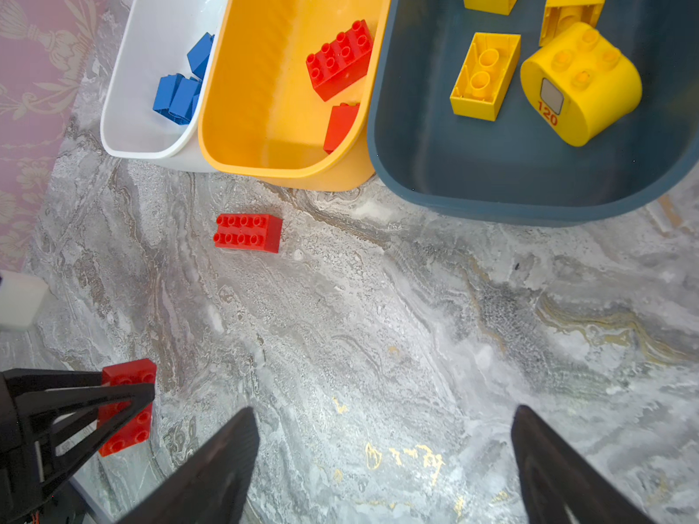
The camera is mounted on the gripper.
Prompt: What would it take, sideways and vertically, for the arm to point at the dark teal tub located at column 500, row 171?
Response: Right by 87 mm, then up by 43 mm

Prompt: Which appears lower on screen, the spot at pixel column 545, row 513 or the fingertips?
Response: The spot at pixel column 545, row 513

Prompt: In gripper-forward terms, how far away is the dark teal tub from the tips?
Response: ~151 mm

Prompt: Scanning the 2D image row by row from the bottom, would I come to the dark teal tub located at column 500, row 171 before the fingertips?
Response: No

